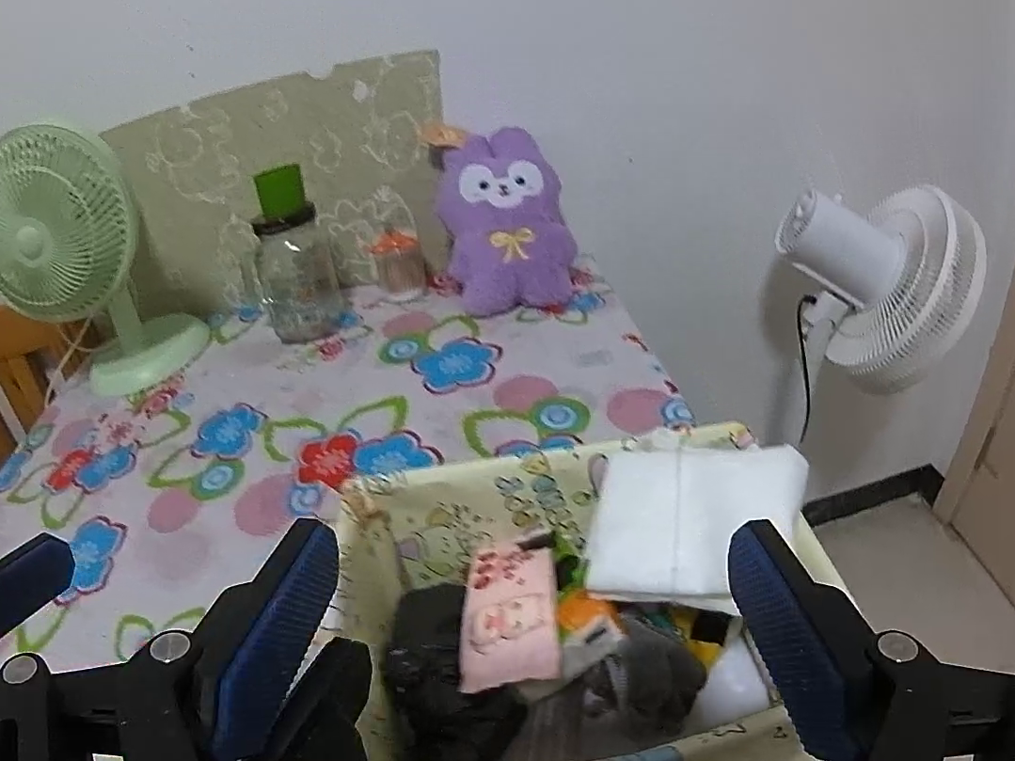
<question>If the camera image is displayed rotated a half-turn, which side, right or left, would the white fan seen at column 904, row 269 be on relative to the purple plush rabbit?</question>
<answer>left</answer>
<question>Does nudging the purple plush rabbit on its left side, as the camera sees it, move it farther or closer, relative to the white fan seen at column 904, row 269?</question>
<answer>closer</answer>
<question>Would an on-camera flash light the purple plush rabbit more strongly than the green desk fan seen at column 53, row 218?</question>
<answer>no</answer>
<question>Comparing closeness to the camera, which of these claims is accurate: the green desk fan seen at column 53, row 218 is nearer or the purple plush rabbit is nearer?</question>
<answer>the green desk fan is nearer</answer>
